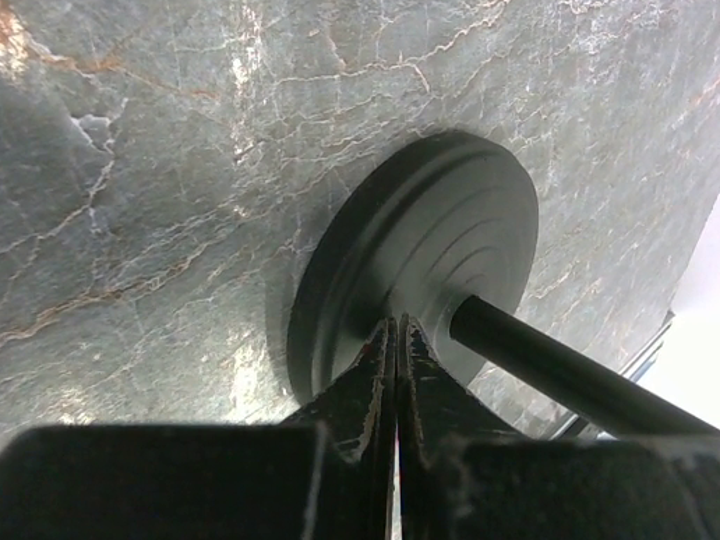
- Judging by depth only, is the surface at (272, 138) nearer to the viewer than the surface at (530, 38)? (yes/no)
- Yes.
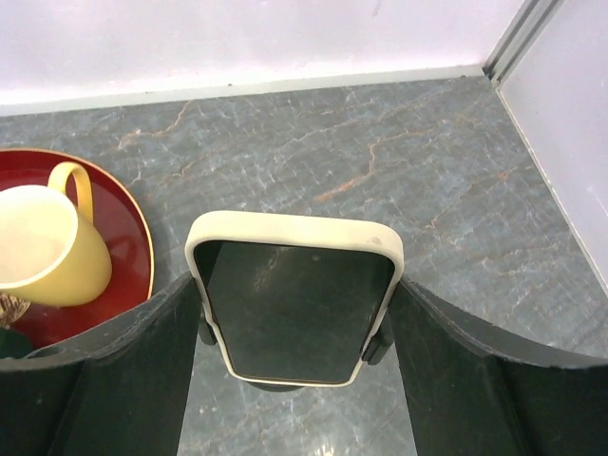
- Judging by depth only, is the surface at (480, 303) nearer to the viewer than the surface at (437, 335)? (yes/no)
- No.
